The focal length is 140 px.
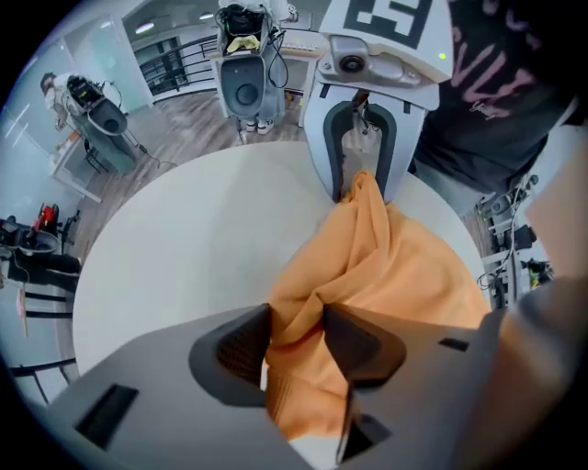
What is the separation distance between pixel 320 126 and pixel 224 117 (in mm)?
1932

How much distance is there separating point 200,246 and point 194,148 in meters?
1.585

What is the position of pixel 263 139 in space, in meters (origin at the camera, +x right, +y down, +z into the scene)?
(-0.298, -0.930, 1.145)

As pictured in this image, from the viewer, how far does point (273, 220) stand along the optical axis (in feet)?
0.487

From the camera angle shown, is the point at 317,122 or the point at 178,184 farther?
the point at 178,184

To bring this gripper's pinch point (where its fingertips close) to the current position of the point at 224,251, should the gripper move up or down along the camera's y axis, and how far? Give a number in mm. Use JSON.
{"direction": "up", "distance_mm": 37}

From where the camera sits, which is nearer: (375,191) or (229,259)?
(375,191)

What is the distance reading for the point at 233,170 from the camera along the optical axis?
16.6cm

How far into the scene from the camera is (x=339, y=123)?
108 millimetres

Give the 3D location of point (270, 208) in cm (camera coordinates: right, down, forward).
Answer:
(-2.7, -3.1, 15.2)

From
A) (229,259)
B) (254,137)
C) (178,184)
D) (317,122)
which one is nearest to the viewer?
(317,122)

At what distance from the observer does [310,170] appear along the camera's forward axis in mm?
166

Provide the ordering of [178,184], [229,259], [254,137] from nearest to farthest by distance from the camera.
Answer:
[229,259]
[178,184]
[254,137]

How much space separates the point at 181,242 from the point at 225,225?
6.4 centimetres

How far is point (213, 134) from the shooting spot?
1146mm

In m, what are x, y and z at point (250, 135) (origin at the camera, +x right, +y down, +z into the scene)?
(-0.431, -0.991, 1.146)

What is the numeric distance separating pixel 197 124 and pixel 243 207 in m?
2.021

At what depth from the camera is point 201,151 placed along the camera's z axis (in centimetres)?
106.9

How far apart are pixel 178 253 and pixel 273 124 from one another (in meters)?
1.579

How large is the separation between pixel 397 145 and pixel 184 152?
1.726 metres

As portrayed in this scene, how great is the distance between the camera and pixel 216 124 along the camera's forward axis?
1199 mm

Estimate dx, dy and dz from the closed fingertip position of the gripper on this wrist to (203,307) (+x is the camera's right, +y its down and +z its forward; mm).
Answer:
(-103, 22, 11)

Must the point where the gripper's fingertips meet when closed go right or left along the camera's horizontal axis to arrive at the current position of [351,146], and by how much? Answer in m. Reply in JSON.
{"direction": "right", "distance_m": 0.595}

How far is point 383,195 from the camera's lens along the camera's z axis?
115mm

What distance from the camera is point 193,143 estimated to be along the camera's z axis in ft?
3.597

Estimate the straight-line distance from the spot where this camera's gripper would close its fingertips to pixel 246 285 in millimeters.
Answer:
59

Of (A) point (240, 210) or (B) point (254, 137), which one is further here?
(B) point (254, 137)
